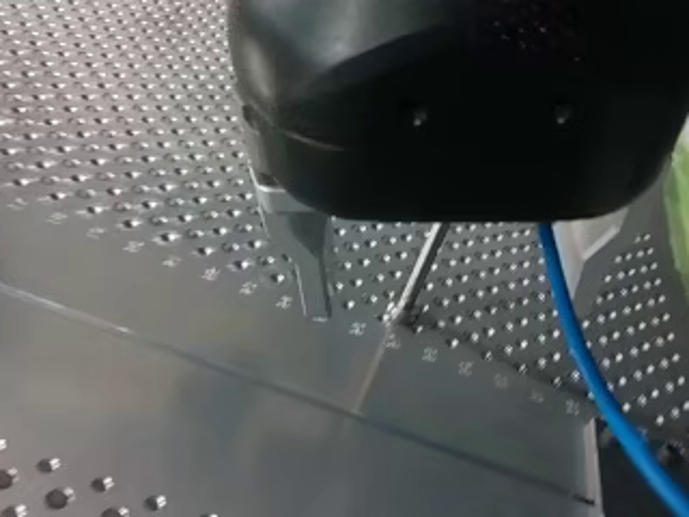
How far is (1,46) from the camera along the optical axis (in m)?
0.452

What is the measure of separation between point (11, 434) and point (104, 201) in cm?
14.7

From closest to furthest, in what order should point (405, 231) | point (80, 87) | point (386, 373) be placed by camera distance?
point (386, 373) < point (405, 231) < point (80, 87)

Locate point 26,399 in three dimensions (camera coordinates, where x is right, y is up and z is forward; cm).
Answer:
(-12.1, -5.4, 26.0)

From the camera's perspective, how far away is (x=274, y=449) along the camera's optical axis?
27.0 centimetres

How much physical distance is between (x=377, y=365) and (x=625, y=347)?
16.7 centimetres

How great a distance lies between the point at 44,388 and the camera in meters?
0.265

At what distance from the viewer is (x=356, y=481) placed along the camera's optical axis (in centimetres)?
26.8

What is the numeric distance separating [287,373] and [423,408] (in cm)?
6.6

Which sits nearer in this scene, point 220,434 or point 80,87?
point 220,434

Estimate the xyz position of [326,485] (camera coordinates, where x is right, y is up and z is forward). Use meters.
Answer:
(-0.007, -0.092, 0.263)

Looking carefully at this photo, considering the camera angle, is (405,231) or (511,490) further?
(405,231)

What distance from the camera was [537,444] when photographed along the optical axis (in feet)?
1.008

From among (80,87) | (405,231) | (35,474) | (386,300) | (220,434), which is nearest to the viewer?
(35,474)

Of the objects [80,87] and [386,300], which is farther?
[80,87]

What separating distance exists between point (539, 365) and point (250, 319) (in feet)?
0.525

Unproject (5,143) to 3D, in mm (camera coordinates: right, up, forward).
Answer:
(-184, 63, 376)

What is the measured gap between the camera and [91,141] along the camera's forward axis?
40.0cm

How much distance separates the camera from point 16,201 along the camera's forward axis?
343 mm

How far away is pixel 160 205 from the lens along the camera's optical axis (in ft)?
1.220

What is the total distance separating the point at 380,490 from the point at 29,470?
13.0cm

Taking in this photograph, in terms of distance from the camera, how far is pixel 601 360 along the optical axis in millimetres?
371

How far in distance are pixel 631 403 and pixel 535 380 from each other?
0.058 meters
